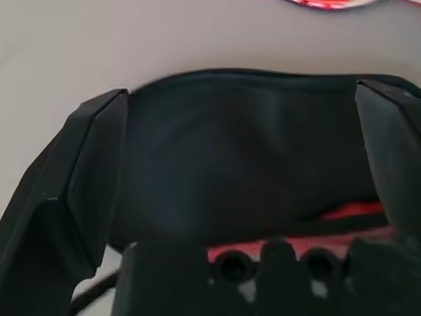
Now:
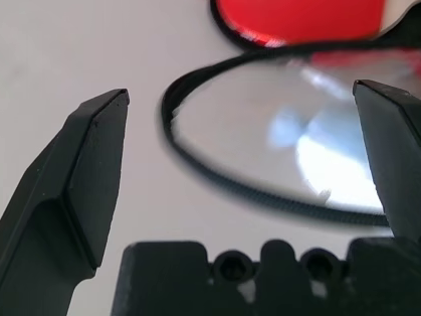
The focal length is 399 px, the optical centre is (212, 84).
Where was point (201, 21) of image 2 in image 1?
hidden
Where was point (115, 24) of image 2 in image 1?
out of view
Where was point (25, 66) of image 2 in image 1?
out of view
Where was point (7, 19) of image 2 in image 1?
out of view
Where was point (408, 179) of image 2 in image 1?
on the gripper
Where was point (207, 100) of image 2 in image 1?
hidden
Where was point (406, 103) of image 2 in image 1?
on the gripper
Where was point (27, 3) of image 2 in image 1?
out of view
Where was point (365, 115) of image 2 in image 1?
on the gripper
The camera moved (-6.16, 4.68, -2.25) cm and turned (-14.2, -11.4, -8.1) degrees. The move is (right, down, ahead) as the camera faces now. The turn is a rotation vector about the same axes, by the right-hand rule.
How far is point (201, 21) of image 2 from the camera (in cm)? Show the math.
Match in image 1: hidden, so can't triangulate
Estimated depth ≈ 37.2 cm
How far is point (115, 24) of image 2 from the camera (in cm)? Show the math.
Match in image 1: out of view, so can't triangulate
Estimated depth ≈ 40.0 cm
